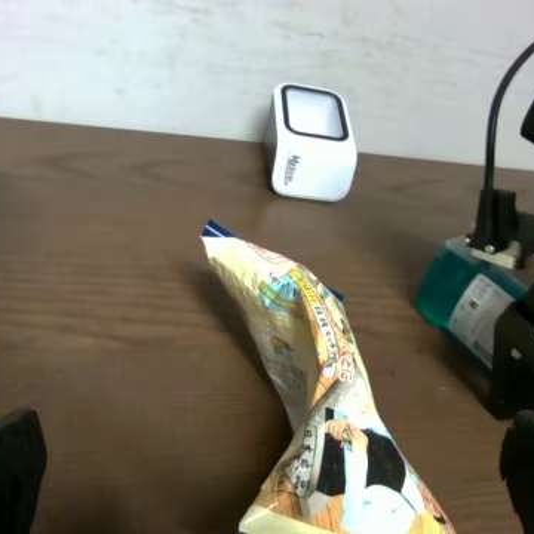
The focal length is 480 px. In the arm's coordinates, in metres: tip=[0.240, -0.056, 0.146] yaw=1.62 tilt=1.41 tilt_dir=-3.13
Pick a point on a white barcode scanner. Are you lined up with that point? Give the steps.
White barcode scanner: pixel (312, 143)
Going straight down, the gripper lands: below the image
Offset right in the image ≈ 0.063 m
Offset up in the image ≈ 0.416 m
Image right, in the arm's axes = (cos(yaw), sin(yaw)) = (cos(1.62), sin(1.62)) = (-0.049, 0.999)
Image up, in the arm's axes = (-sin(yaw), cos(yaw)) = (-0.999, -0.049)
Move = offset right * image right + offset up * image up = 0.063 * (-0.049, 0.999) + 0.416 * (-0.999, -0.049) = (-0.419, 0.043) m
Goal = tip + move = (0.240, -0.056) + (-0.419, 0.043) = (-0.179, -0.013) m
Distance to move = sqrt((-0.419)^2 + 0.043^2) = 0.421 m
Lined up (within 0.02 m)? 0.421 >= 0.02, so no
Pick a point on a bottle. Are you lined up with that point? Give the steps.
Bottle: pixel (469, 289)
Going straight down, the gripper lands: below the image
Offset right in the image ≈ 0.168 m
Offset up in the image ≈ 0.215 m
Image right, in the arm's axes = (cos(yaw), sin(yaw)) = (cos(1.62), sin(1.62)) = (-0.049, 0.999)
Image up, in the arm's axes = (-sin(yaw), cos(yaw)) = (-0.999, -0.049)
Move = offset right * image right + offset up * image up = 0.168 * (-0.049, 0.999) + 0.215 * (-0.999, -0.049) = (-0.223, 0.157) m
Goal = tip + move = (0.240, -0.056) + (-0.223, 0.157) = (0.017, 0.101) m
Distance to move = sqrt((-0.223)^2 + 0.157^2) = 0.273 m
Lined up (within 0.02 m)? 0.273 >= 0.02, so no
